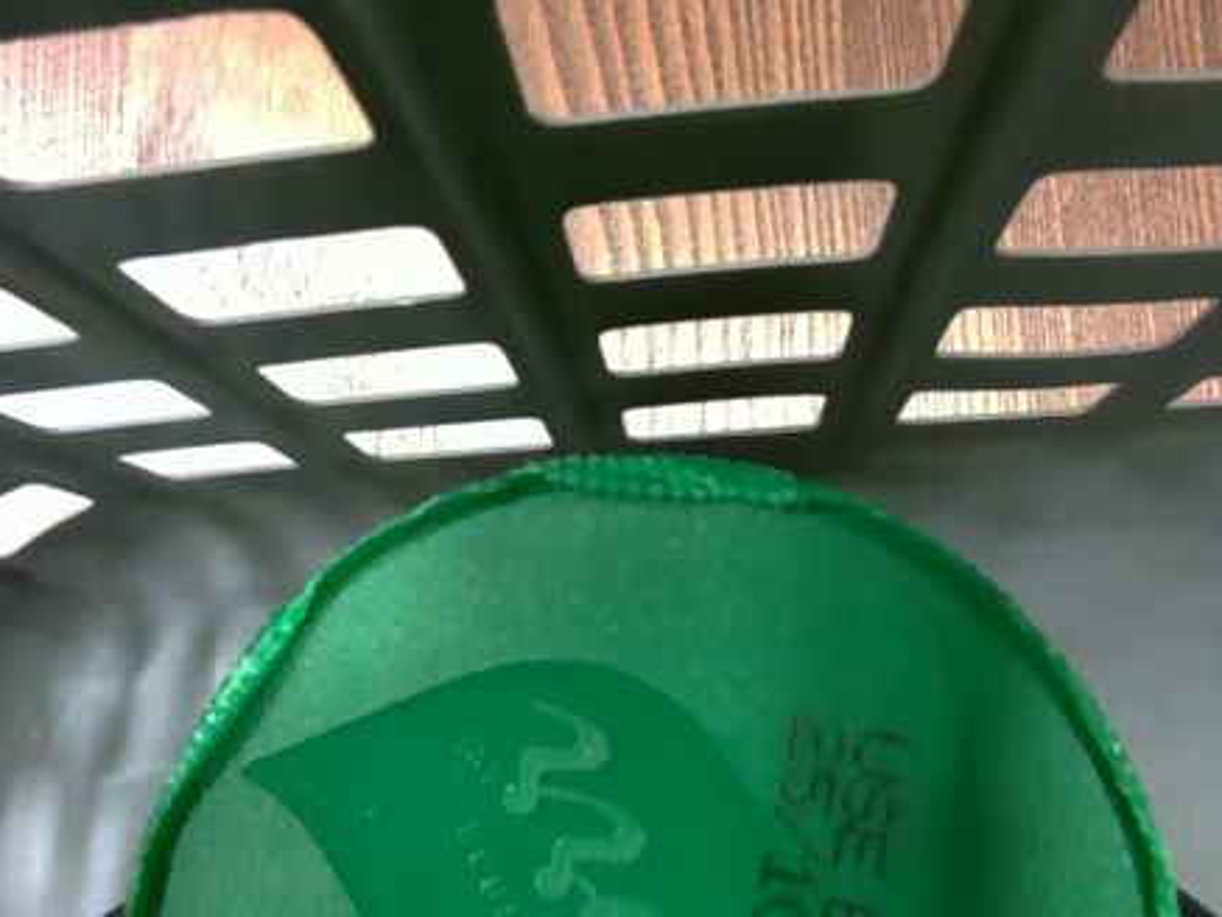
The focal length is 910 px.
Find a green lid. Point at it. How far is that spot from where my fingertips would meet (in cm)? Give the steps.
Where the fingertips would meet: pixel (655, 826), depth: about 9.5 cm
Green lid: pixel (664, 697), depth: about 5.6 cm
Forward = object depth - fingertip depth = 5.6 - 9.5 = -3.9 cm
Right of the fingertips: about 0.1 cm
Down from the fingertips: about -2.2 cm
Total distance = sqrt(forward^2 + right^2 + down^2) = sqrt((-3.9)^2 + 0.1^2 + (-2.2)^2) = 4.5 cm
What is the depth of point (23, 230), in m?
0.06
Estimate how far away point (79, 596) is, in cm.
13.9
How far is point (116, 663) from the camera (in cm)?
14.2
